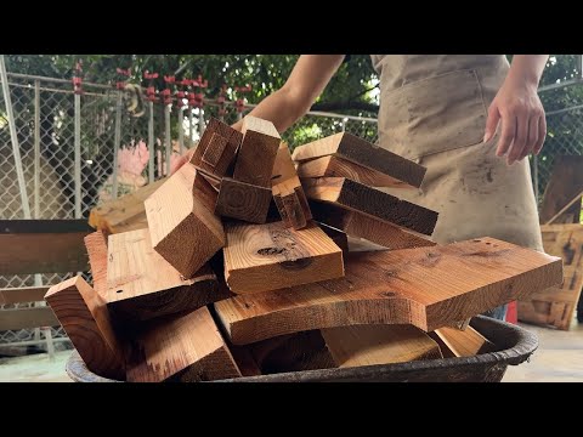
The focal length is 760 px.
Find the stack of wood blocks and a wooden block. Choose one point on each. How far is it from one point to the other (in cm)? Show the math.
Stack of wood blocks: pixel (282, 266), depth ~ 106.3 cm
Wooden block: pixel (397, 289), depth ~ 108.3 cm
Difference in the image plane ~ 16.8 cm
Depth difference = 108.3 - 106.3 = 2.0 cm
Distance = sqrt(difference in the image plane**2 + depth difference**2) = sqrt(16.8**2 + 2.0**2) = 16.9 cm
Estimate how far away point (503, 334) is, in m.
1.244
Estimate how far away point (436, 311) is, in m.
1.029
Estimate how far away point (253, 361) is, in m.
1.097
